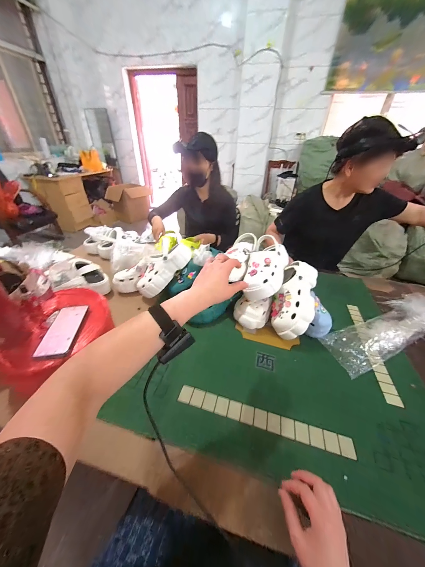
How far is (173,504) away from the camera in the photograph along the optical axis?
364 millimetres

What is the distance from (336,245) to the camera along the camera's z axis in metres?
1.167

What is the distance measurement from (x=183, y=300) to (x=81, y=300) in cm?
42.7

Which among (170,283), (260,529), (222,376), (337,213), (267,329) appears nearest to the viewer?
(260,529)

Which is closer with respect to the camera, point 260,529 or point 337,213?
point 260,529

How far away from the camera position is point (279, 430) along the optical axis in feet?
1.521

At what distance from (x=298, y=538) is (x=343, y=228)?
47.50 inches

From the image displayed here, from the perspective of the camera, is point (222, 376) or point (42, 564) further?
point (42, 564)

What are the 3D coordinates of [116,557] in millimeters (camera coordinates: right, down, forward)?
(-177, 509, 378)

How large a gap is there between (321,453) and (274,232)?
1.050 metres

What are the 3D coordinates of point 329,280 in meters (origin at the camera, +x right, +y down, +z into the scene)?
(0.628, -0.016, 1.091)

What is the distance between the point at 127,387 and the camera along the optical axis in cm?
52.6

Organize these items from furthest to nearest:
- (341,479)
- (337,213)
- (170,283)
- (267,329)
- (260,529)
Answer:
(337,213) > (170,283) > (267,329) > (341,479) > (260,529)

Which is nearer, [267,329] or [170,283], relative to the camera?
[267,329]

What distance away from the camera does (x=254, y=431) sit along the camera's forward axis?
1.513 feet

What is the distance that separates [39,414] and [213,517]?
345mm

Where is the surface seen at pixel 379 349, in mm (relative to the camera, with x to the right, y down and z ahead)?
(525, 208, 641)

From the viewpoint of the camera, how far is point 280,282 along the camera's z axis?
2.234ft

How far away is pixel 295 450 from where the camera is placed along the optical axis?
441 mm

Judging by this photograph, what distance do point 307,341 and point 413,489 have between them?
1.183ft

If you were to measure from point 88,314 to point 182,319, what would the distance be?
369mm

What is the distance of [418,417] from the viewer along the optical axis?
1.630ft

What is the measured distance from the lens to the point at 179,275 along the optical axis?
0.795m
